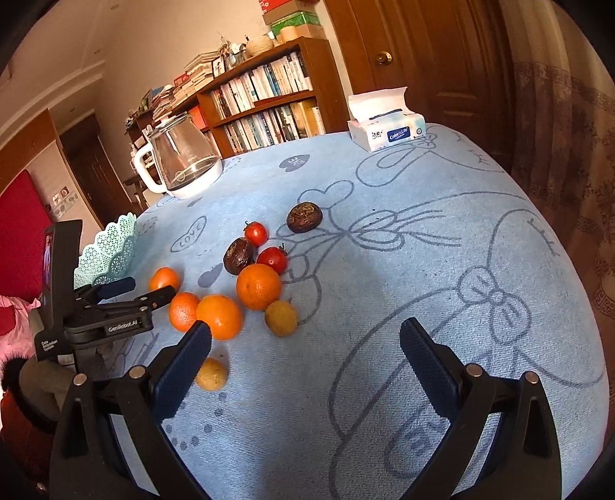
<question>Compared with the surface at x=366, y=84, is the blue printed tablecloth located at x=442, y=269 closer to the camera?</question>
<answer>Yes</answer>
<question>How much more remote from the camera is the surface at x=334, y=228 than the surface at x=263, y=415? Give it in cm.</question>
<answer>12.2 centimetres</answer>
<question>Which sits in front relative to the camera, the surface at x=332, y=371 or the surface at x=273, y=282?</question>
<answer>The surface at x=332, y=371</answer>
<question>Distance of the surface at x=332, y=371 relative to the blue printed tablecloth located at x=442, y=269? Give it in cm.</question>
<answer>12.1 centimetres</answer>
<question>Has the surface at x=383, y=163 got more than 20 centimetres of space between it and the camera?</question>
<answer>Yes</answer>
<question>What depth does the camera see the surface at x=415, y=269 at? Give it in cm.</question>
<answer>18.4 centimetres</answer>
